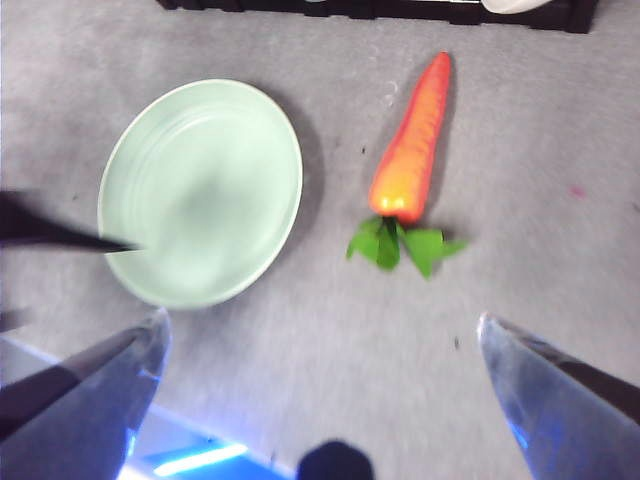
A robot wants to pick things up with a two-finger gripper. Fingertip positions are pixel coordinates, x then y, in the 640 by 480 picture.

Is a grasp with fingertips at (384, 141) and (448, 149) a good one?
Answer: Yes

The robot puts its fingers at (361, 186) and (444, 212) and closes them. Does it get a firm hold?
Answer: Yes

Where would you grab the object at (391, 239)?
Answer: [[377, 151], [450, 170]]

